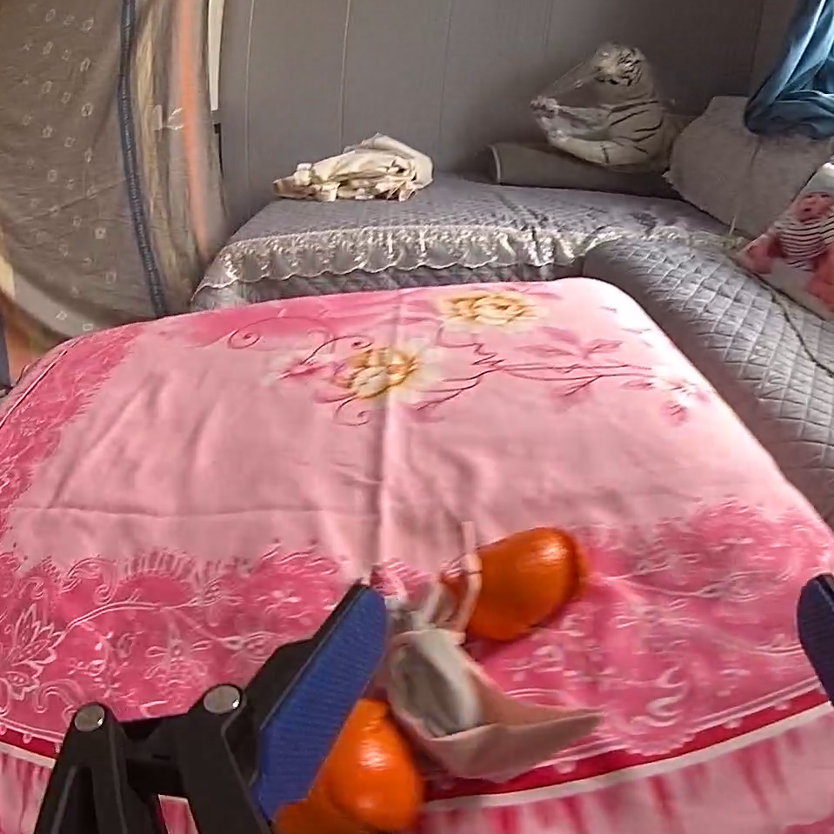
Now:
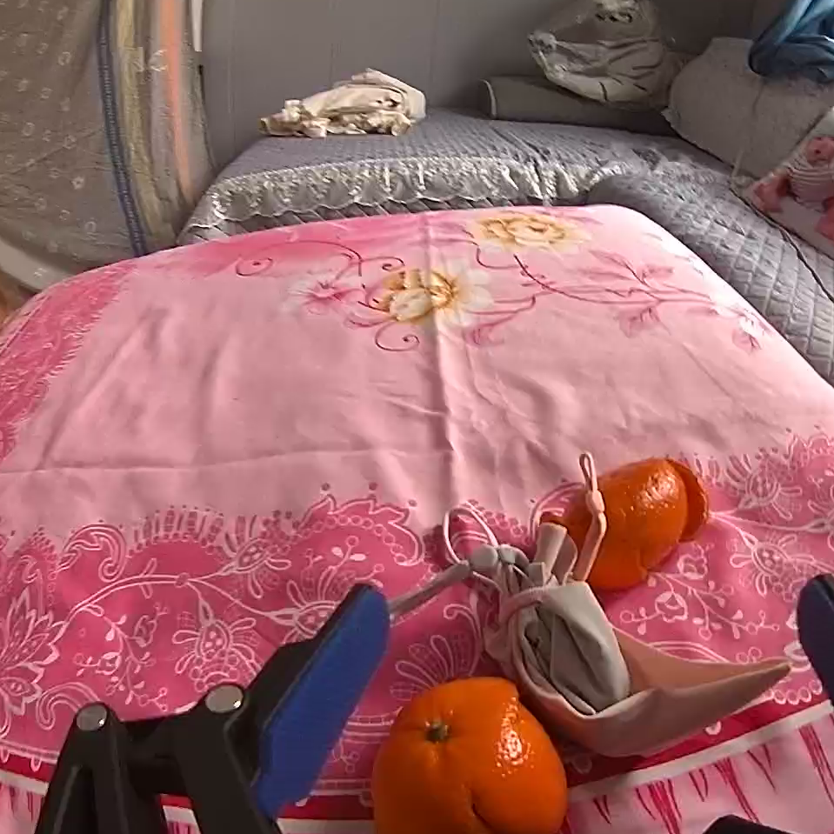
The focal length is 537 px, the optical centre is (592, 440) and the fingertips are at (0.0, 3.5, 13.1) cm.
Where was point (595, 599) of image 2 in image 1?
[457, 645]
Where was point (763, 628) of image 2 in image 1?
[631, 684]
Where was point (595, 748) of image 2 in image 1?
[451, 769]
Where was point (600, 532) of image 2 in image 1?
[473, 590]
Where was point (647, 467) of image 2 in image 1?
[532, 535]
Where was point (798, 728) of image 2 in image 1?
[648, 777]
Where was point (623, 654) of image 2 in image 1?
[478, 692]
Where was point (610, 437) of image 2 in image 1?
[520, 507]
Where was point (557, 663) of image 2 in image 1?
[422, 695]
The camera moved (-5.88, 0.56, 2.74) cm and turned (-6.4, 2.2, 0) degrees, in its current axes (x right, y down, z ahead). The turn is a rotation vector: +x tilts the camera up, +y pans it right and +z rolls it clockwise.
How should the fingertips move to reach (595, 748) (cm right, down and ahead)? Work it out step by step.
In image 1: (451, 769)
Lens distortion: too large to triangulate
Estimated depth ≈ 14.4 cm
Right of the camera ≈ 0.1 cm
Down from the camera ≈ 9.4 cm
Offset = (right, down, depth) − fingertips = (0.1, 9.4, 14.4) − (0.0, 3.5, 13.1) = (0.1, 5.9, 1.3) cm
Between the fingers? no
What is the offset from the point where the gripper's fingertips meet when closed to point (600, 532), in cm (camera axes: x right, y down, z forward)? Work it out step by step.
In image 1: (473, 590)
Lens distortion: small
Corrected for the turn = (473, 590) rotated by (6.4, -2.2, 0) degrees = (454, 528)
Shift in x = 454 − 600 = -146 px
Pixels from centre = 454 − 592 = -138 px
Depth = (focal length × move right − pixels from centre × move ahead) ÷ shift = (537 × (-5.88) − (-138) × 2.74) ÷ (-146) = (-3157.56 − (-378.12)) ÷ (-146) = -2779.44 ÷ (-146) = 19.0 cm
Right of the camera = (x − centre x) × depth ÷ focal length = (600 − 592) × 19.0 ÷ 537 = 0.3 cm
Down from the camera = (y − centre y) × depth ÷ focal length = (532 − 440) × 19.0 ÷ 537 = 3.3 cm
Offset = (right, down, depth) − fingertips = (0.3, 3.3, 19.0) − (0.0, 3.5, 13.1) = (0.3, -0.2, 5.9) cm
Between the fingers? no
